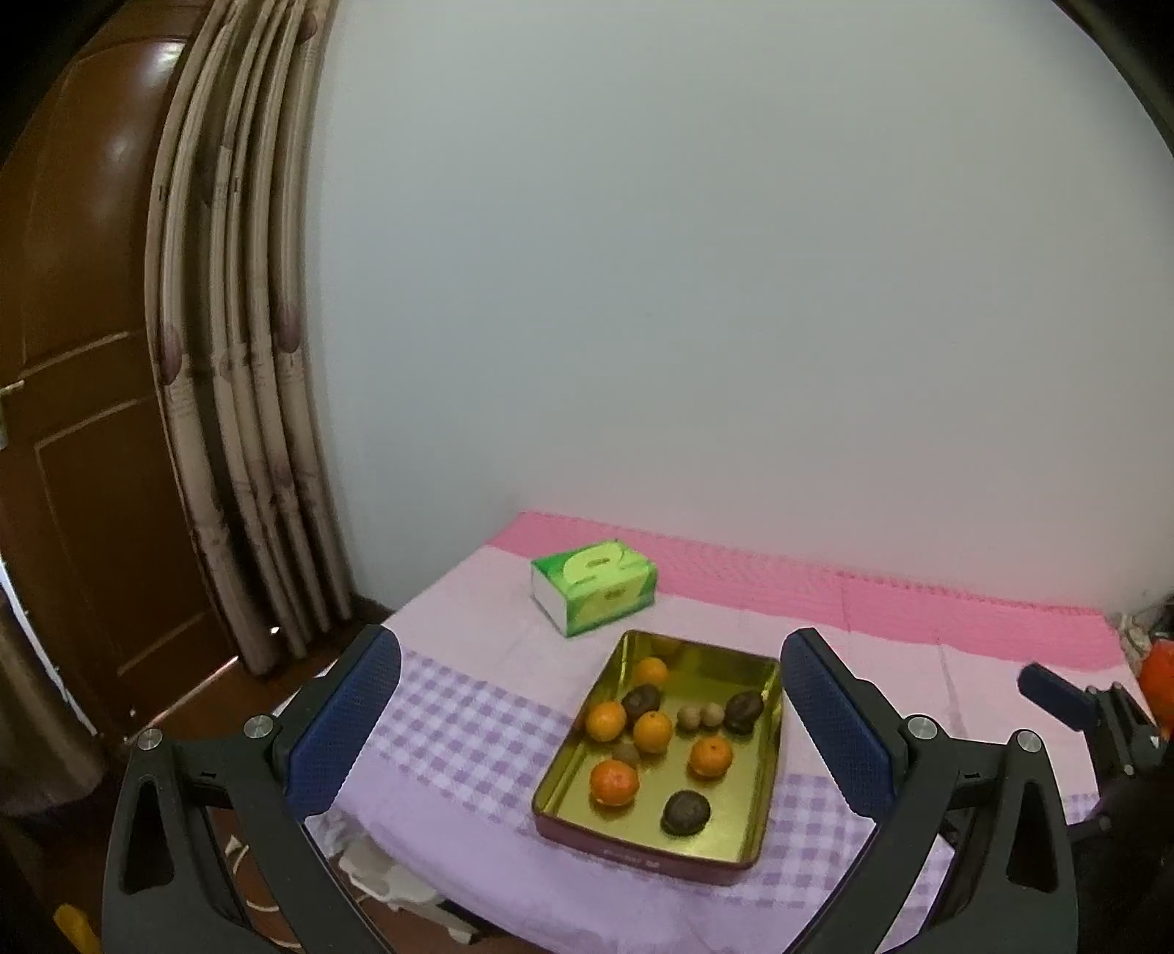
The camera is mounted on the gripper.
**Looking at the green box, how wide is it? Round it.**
10 centimeters

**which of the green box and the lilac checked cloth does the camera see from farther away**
the green box

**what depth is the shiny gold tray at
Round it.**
46 centimeters

